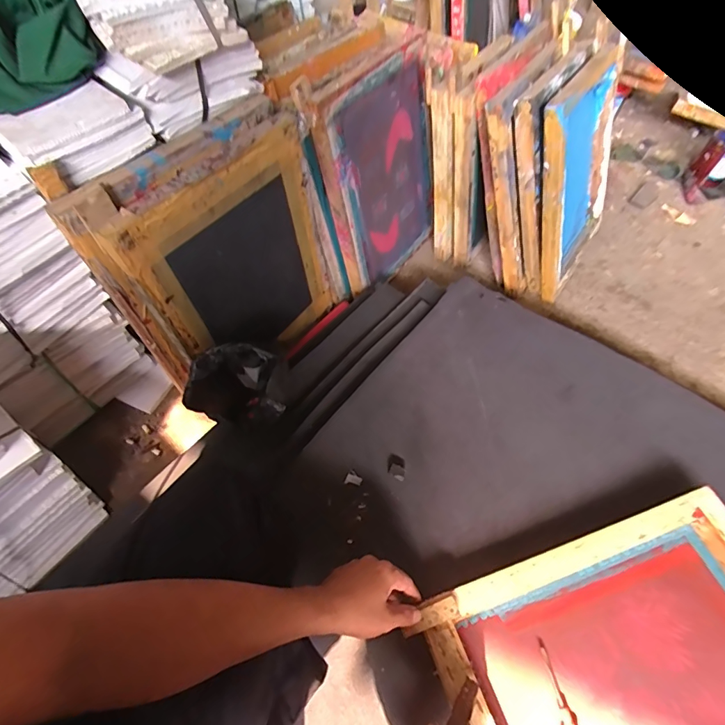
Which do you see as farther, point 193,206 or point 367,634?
point 193,206

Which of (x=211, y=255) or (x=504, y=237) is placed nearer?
(x=211, y=255)

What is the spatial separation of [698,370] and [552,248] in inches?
17.32

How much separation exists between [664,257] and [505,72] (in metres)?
0.681

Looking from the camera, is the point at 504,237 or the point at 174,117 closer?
the point at 174,117

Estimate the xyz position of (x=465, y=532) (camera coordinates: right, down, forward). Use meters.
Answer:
(0.153, 0.254, 0.628)

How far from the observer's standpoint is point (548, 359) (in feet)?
2.605

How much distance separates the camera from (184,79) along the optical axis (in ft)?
1.869

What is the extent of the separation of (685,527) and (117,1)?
39.16 inches

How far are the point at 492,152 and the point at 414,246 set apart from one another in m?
0.321

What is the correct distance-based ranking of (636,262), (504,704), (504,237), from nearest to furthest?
(504,704) → (504,237) → (636,262)

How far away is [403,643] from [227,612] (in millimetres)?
281

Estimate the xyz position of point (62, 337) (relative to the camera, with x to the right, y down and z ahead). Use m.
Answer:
(-0.506, -0.043, 0.709)

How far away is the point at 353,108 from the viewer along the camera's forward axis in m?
0.745

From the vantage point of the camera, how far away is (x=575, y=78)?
2.698 feet

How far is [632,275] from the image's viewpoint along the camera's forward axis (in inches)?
43.11

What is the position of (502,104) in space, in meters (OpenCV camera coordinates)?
(0.252, -0.463, 0.755)

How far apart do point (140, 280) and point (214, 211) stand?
0.147 meters

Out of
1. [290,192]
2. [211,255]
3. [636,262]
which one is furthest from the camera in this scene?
[636,262]

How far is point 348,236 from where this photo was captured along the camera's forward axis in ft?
2.907

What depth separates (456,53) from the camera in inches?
34.65

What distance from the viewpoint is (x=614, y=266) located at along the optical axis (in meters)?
1.114

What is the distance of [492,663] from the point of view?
0.538m
